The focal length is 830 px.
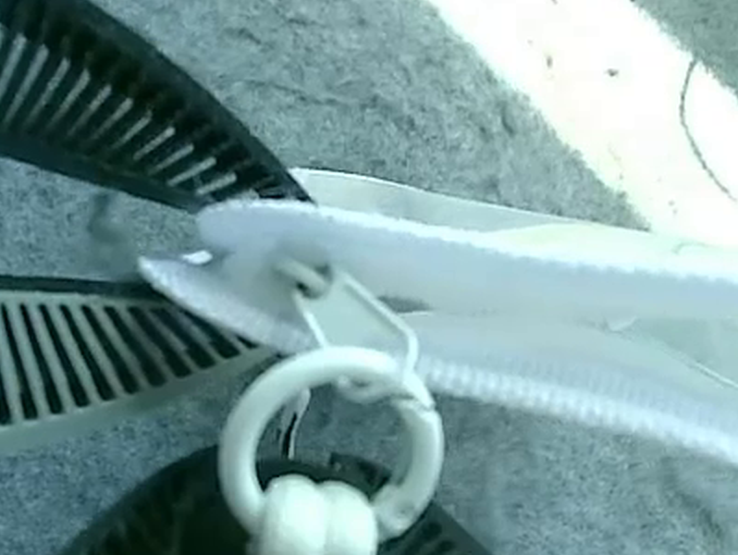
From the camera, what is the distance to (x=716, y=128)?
0.351 metres

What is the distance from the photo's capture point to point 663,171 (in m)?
0.339

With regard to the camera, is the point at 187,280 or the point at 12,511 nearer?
the point at 187,280

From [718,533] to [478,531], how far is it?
0.090 m

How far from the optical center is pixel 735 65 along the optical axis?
0.362 metres

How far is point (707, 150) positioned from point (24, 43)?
302 millimetres

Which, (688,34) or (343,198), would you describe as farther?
(688,34)

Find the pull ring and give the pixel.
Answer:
[324, 428]

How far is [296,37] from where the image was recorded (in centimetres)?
31.9

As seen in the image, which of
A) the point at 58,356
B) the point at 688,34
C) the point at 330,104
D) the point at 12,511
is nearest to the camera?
the point at 58,356

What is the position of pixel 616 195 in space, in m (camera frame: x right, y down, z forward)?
(0.096, -0.032, 0.332)

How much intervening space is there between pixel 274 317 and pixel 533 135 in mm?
230

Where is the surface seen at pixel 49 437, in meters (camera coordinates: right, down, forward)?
(-0.044, 0.022, 0.112)

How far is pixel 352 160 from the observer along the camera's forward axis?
1.018 feet

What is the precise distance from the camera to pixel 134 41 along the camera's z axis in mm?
112

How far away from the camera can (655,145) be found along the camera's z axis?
34.2 cm

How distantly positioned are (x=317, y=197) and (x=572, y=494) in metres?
0.139

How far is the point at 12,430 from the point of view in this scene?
10.5cm
